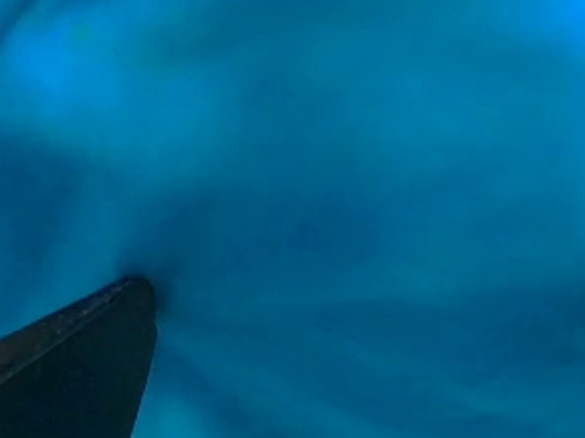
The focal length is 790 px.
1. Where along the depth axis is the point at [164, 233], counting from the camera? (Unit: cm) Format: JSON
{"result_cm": 15}
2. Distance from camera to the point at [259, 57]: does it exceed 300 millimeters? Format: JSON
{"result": false}
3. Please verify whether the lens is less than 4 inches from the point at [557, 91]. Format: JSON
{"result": false}
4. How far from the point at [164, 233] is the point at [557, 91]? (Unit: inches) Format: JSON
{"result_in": 3}
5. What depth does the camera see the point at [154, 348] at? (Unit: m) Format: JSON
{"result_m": 0.16}
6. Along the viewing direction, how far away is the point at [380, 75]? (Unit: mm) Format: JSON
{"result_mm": 132}
